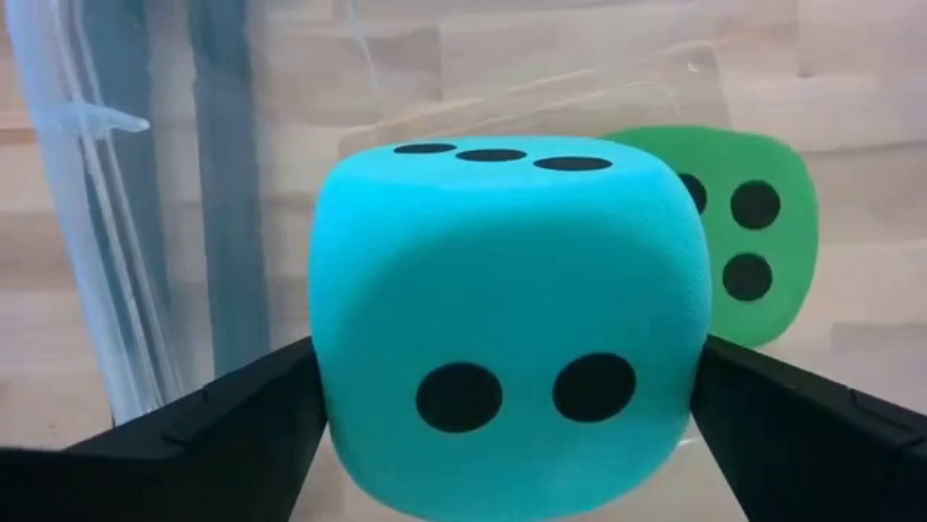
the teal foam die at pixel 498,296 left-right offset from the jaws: Left: 0.5 cm
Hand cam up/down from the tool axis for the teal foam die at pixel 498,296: Up
